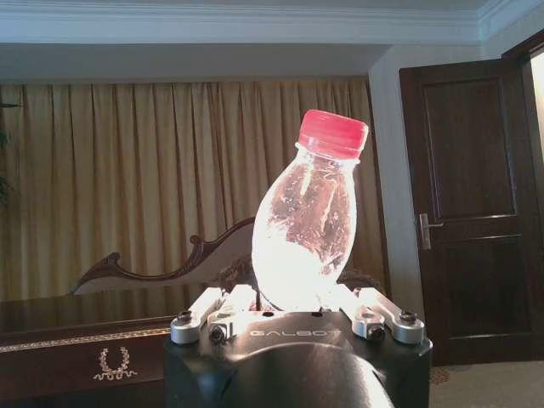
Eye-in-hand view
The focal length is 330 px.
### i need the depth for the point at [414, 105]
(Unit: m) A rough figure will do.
Somewhere near 2.2 meters.

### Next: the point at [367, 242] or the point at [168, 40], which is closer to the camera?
Pretty sure it's the point at [168, 40].

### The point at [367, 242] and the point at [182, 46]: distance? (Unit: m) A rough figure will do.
2.2 meters

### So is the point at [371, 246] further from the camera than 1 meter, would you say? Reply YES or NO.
YES

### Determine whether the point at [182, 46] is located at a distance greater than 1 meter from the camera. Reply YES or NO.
YES

